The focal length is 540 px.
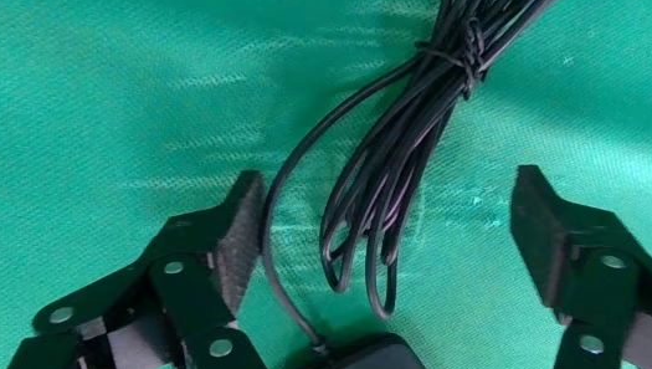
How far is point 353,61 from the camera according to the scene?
15.7 centimetres

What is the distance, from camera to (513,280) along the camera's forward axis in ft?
0.647

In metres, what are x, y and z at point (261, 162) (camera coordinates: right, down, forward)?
(-0.019, -0.007, 0.164)

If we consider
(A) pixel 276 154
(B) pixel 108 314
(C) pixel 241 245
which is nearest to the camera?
(B) pixel 108 314

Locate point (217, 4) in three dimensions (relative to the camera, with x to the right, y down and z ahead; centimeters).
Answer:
(-2.9, -4.8, 14.5)

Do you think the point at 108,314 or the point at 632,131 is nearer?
the point at 108,314

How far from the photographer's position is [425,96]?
0.159m

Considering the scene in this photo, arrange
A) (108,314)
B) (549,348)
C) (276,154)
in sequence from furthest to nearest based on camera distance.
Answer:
(549,348) → (276,154) → (108,314)

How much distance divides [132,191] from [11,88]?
0.132 ft

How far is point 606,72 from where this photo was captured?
0.566ft

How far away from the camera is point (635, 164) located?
0.188m

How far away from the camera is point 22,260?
162mm

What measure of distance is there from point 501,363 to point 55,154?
6.85 inches

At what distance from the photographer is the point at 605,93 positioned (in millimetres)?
175

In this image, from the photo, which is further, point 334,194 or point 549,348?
point 549,348

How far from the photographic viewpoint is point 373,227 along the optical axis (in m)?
0.171

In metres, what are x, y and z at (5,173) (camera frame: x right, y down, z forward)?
(-0.087, -0.003, 0.152)

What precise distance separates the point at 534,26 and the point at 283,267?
11.0 centimetres

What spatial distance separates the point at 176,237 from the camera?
0.123 m

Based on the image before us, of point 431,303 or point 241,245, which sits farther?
point 431,303

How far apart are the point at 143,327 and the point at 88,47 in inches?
3.05

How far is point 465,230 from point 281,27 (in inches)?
3.61

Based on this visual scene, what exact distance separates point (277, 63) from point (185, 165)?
40 mm
